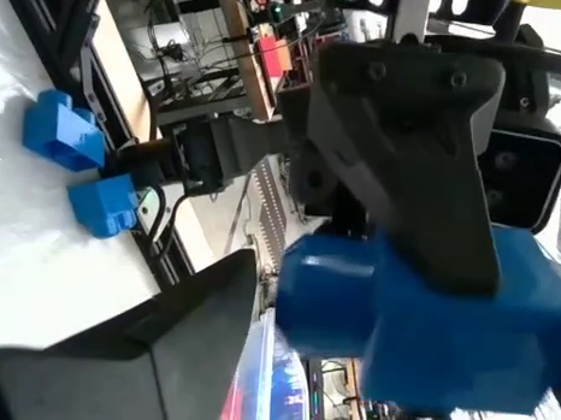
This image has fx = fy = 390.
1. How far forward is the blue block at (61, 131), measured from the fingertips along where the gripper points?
I'd say 9.5 in.
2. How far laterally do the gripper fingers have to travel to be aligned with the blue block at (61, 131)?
Roughly 9.8 in to the left for the blue block at (61, 131).
